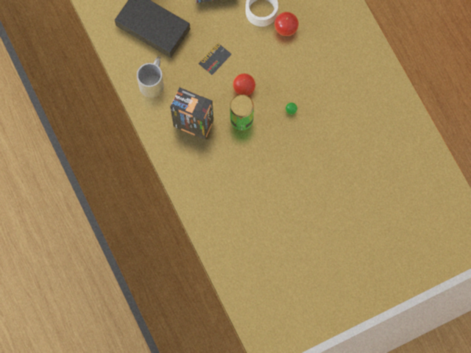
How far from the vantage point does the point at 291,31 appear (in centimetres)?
367.7

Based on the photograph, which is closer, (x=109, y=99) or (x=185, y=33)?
(x=185, y=33)

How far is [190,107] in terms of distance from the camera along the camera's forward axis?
3483mm

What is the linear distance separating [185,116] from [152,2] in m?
0.401

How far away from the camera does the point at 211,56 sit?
3706 mm

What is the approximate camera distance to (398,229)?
356.5 cm

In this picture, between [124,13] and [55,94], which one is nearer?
[124,13]

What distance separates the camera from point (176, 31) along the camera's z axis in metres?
3.679

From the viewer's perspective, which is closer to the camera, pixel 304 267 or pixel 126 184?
pixel 304 267

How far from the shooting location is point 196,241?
3.559m

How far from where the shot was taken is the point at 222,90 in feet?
12.072

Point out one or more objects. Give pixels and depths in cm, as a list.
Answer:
- card (215, 59): 370.4 cm

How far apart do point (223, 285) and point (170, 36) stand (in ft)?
2.384

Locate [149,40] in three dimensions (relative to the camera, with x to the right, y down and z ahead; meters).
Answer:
(-0.243, -0.385, 3.675)

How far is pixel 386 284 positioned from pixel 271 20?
0.824 metres

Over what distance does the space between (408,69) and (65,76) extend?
1.173 m

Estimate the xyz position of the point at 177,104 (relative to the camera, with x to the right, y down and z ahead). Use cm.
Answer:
(-15.5, -19.3, 348.5)

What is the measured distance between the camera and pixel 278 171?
361.2cm
